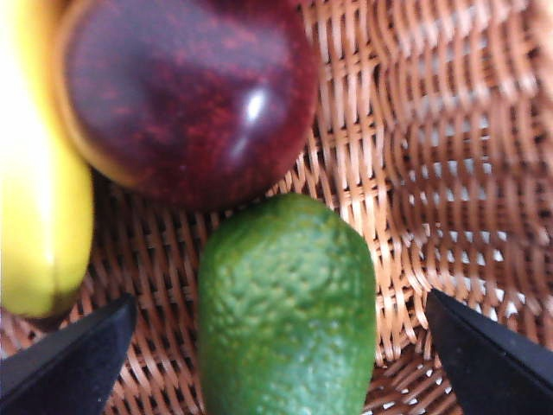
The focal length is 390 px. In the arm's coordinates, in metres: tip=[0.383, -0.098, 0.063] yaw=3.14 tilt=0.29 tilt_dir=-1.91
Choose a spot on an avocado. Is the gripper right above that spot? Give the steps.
Avocado: pixel (289, 311)
Going straight down, the gripper lands at: (286, 302)
Error right in the image ≈ -0.002 m
Error up in the image ≈ 0.007 m, after correcting for the viewing angle (in raw pixels, the point is below the landing spot)
Image right, in the arm's axes = (cos(yaw), sin(yaw)) = (cos(3.14), sin(3.14)) = (-1.000, 0.002)
Image up, in the arm's axes = (-sin(yaw), cos(yaw)) = (-0.002, -1.000)
Move = error right × image right + error up × image up = -0.002 × (-1.000, 0.002) + 0.007 × (-0.002, -1.000) = (0.002, -0.007) m
Goal = tip + move = (0.383, -0.098) + (0.002, -0.007) = (0.385, -0.105) m
Distance to move = √(0.002² + (-0.007)²) = 0.007 m
Lined up (within 0.02 m)? 0.007 < 0.02, so yes
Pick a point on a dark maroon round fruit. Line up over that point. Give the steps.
Dark maroon round fruit: pixel (186, 95)
Going straight down, the gripper lands at: (286, 302)
Error right in the image ≈ -0.025 m
Error up in the image ≈ 0.058 m
Image right, in the arm's axes = (cos(yaw), sin(yaw)) = (cos(3.14), sin(3.14)) = (-1.000, 0.002)
Image up, in the arm's axes = (-sin(yaw), cos(yaw)) = (-0.002, -1.000)
Move = error right × image right + error up × image up = -0.025 × (-1.000, 0.002) + 0.058 × (-0.002, -1.000) = (0.025, -0.058) m
Goal = tip + move = (0.383, -0.098) + (0.025, -0.058) = (0.408, -0.156) m
Distance to move = √(0.025² + (-0.058)²) = 0.063 m
Lined up to begin with (within 0.02 m)? 0.063 ≥ 0.02, so no
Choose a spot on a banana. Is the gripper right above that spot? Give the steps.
Banana: pixel (39, 173)
Going straight down, the gripper lands at: (286, 302)
Error right in the image ≈ -0.068 m
Error up in the image ≈ 0.041 m
Image right, in the arm's axes = (cos(yaw), sin(yaw)) = (cos(3.14), sin(3.14)) = (-1.000, 0.002)
Image up, in the arm's axes = (-sin(yaw), cos(yaw)) = (-0.002, -1.000)
Move = error right × image right + error up × image up = -0.068 × (-1.000, 0.002) + 0.041 × (-0.002, -1.000) = (0.068, -0.041) m
Goal = tip + move = (0.383, -0.098) + (0.068, -0.041) = (0.451, -0.139) m
Distance to move = √(0.068² + (-0.041)²) = 0.079 m
Lined up (within 0.02 m)? 0.079 ≥ 0.02, so no
